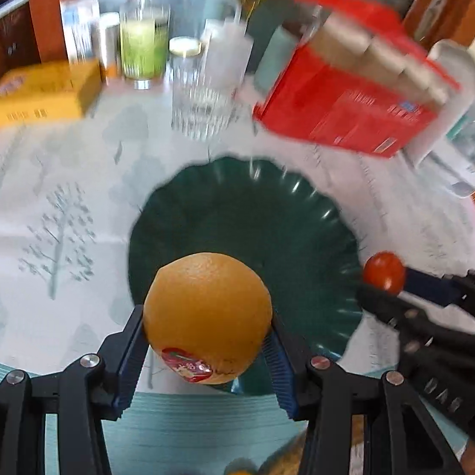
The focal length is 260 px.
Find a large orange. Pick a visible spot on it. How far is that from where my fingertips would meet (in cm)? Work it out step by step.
Where the fingertips would meet: pixel (201, 314), depth ≈ 13.1 cm
Large orange: pixel (206, 305), depth ≈ 8.5 cm
Ahead = object depth − fingertip depth = 8.5 − 13.1 = -4.6 cm
Right of the fingertips ≈ 0.2 cm
Down from the fingertips ≈ -1.5 cm
Straight-line distance = √(ahead² + right² + down²) = √((-4.6)² + 0.2² + (-1.5)²) = 4.8 cm
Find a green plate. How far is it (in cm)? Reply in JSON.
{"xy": [258, 213], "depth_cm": 27.6}
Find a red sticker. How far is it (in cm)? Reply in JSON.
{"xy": [187, 365], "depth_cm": 8.5}
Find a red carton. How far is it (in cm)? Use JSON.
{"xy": [317, 101], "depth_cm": 26.4}
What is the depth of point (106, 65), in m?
0.326
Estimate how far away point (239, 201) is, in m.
0.277
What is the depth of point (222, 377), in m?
0.089
